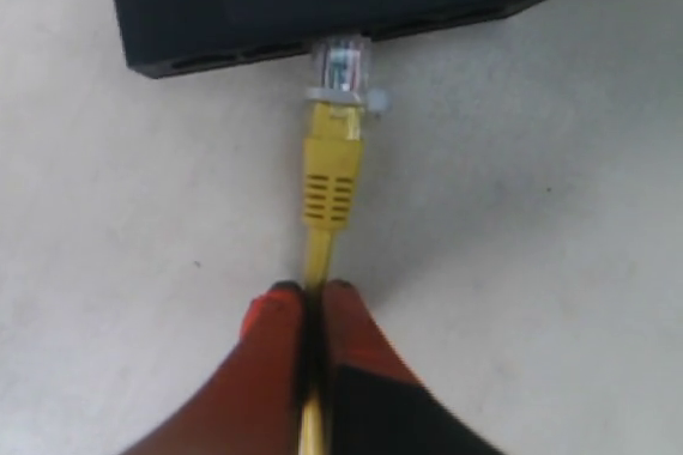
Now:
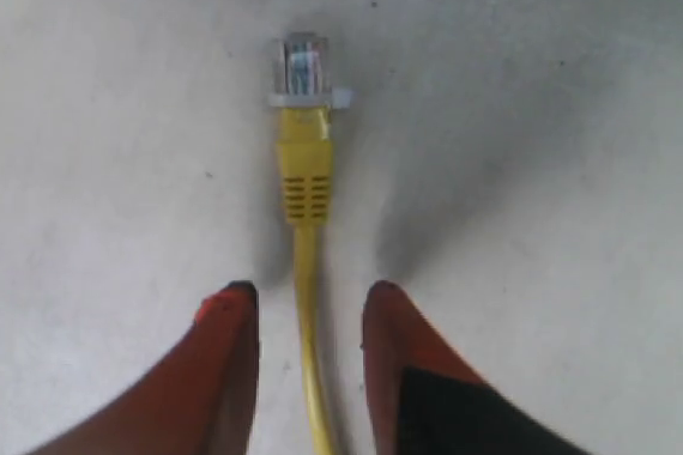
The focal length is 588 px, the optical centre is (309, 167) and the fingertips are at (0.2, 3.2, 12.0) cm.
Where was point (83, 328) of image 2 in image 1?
[46, 411]
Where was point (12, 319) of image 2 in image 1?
out of view
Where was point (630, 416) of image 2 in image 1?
out of view
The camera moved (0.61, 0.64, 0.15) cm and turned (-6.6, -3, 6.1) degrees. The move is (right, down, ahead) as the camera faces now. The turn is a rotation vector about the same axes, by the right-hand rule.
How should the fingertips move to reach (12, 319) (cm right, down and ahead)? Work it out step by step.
Same point in image 1: out of view, so can't triangulate
Depth by eye ≈ 13.5 cm
Right of the camera = (x - centre x) × depth / focal length = (12 - 309) × 13.5 / 588 = -6.8 cm
Down from the camera = (y - centre y) × depth / focal length = (319 - 167) × 13.5 / 588 = 3.5 cm
From the fingertips = (right, down, depth) - fingertips = (-6.8, 3.5, 13.5) - (0.2, 3.2, 12.0) = (-7.0, 0.3, 1.5) cm
Is that point where the fingertips would close? no
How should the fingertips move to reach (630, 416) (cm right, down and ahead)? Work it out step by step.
Same point in image 1: out of view, so can't triangulate
Depth by eye ≈ 14.4 cm
Right of the camera = (x - centre x) × depth / focal length = (630 - 309) × 14.4 / 588 = 7.9 cm
Down from the camera = (y - centre y) × depth / focal length = (416 - 167) × 14.4 / 588 = 6.1 cm
From the fingertips = (right, down, depth) - fingertips = (7.9, 6.1, 14.4) - (0.2, 3.2, 12.0) = (7.7, 2.9, 2.4) cm
Is that point where the fingertips would close? no
